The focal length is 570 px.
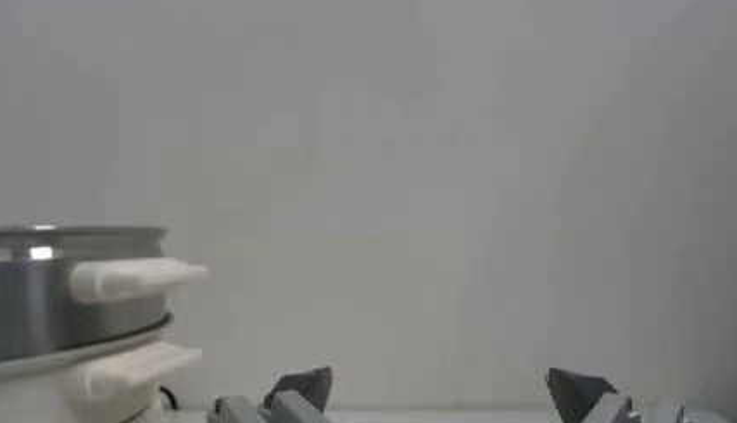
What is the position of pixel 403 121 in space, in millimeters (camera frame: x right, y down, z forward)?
(43, -107, 685)

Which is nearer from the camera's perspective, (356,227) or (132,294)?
(132,294)

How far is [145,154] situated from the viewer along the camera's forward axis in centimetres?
73.4

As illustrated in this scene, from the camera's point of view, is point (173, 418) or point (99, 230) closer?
point (99, 230)

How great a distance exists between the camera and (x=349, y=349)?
0.691 m

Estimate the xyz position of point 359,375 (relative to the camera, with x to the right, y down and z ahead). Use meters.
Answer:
(-0.010, 0.202, 0.687)

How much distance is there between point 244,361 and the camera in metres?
0.709

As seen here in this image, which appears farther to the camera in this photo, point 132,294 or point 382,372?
point 382,372

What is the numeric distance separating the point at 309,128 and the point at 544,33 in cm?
30.1

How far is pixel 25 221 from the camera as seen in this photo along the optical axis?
76.2 cm

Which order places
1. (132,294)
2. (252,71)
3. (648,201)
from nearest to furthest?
1. (132,294)
2. (648,201)
3. (252,71)

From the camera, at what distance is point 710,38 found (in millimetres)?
641

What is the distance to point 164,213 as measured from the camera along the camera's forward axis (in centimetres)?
72.8

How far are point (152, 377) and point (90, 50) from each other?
0.540 meters

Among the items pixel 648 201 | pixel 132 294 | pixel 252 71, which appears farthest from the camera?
pixel 252 71

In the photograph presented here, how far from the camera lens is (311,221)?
2.283ft

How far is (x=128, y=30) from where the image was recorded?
74.0 cm

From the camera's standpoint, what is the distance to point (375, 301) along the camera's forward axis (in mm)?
687

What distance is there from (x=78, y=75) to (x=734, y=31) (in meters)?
0.801

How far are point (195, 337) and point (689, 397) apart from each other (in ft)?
2.009

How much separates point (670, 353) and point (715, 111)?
0.293 metres

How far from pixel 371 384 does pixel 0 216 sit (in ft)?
1.727

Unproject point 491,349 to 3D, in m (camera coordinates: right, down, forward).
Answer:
(0.149, 0.168, 0.668)
